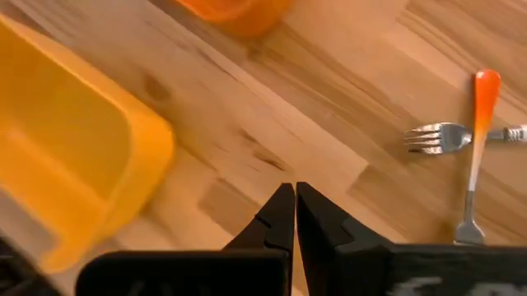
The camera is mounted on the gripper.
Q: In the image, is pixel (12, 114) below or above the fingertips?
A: above
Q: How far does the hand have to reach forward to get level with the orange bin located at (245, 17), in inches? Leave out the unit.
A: 5.0
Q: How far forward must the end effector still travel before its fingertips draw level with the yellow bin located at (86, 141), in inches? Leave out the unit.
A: 6.4
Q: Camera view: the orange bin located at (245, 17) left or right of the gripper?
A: left
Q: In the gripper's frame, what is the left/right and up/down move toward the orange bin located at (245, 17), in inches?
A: left: 1.1 and up: 3.1
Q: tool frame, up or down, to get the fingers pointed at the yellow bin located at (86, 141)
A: down
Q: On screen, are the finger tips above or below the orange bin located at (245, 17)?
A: below
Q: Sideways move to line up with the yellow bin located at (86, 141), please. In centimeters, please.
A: left: 19.8
